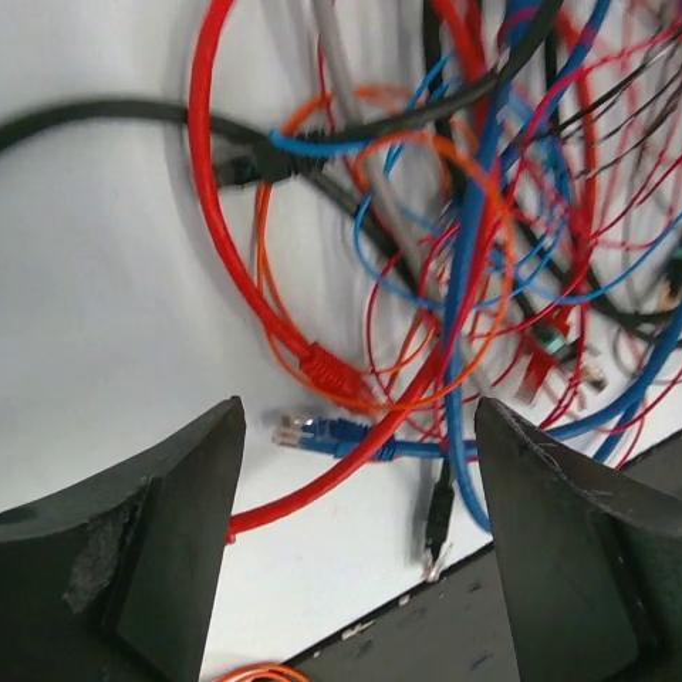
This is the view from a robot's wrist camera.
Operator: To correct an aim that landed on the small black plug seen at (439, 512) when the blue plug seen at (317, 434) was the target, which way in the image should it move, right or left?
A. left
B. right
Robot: A
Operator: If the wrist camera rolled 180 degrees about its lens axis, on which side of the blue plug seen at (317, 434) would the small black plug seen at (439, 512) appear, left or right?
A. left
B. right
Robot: A
